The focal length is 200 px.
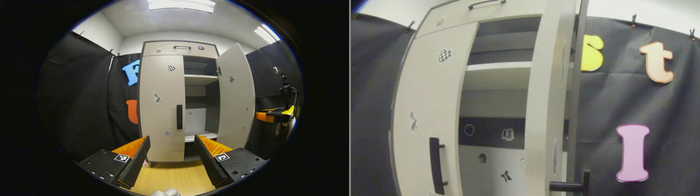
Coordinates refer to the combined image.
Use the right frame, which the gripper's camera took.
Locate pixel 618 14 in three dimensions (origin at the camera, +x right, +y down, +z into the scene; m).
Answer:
(0.479, -0.603, 0.992)

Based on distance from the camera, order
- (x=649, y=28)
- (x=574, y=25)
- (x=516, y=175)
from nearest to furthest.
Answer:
(x=574, y=25) < (x=516, y=175) < (x=649, y=28)

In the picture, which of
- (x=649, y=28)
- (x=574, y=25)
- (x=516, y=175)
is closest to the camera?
(x=574, y=25)

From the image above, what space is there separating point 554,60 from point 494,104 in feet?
2.10

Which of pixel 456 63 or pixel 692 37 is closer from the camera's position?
pixel 456 63

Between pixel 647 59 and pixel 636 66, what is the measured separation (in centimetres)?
8.6

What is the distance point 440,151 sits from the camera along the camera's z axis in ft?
1.42

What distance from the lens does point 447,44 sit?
496 mm

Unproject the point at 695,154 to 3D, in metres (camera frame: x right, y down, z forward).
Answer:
(0.828, 0.275, 0.655)

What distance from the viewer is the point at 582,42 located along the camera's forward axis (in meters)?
0.39

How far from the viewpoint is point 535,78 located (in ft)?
0.47

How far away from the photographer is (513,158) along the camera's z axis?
2.351 ft

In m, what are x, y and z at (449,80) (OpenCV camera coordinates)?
(-0.189, -0.058, 0.462)

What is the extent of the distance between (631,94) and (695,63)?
465 mm

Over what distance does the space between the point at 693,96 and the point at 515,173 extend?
0.97m

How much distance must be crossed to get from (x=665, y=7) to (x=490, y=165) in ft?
4.68

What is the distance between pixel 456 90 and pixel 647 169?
882 millimetres

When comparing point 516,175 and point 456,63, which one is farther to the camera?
point 516,175

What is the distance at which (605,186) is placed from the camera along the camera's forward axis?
769 millimetres

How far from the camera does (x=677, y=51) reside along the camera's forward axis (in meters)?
0.83

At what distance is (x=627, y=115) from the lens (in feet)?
2.72

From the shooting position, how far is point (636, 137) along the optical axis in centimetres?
77.6

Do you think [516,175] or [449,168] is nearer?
[449,168]
